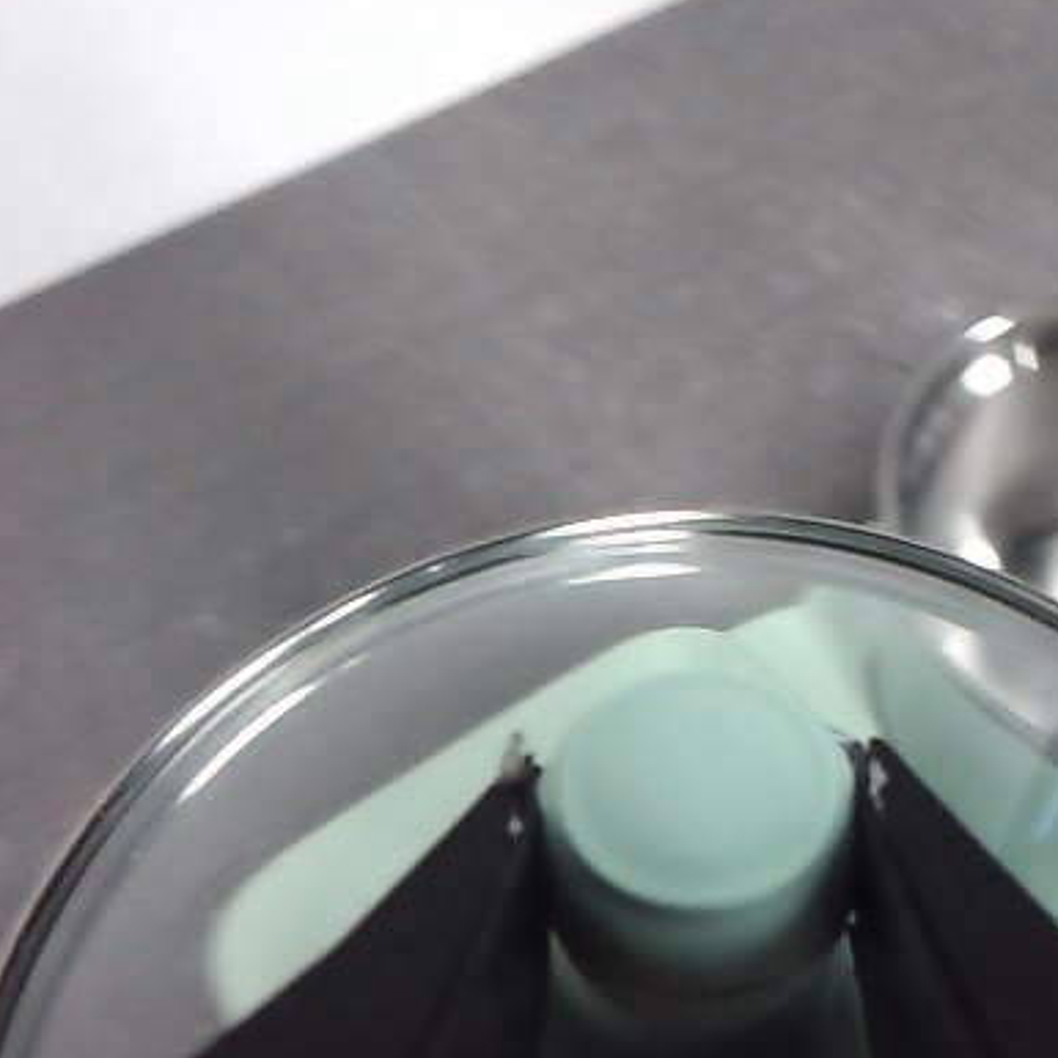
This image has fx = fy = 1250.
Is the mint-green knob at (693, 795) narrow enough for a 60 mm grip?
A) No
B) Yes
B

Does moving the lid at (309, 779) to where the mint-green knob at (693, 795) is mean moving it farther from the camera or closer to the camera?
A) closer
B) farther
A

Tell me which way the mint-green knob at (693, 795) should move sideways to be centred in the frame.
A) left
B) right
A

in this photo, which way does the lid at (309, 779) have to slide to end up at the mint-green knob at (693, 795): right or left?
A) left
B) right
B

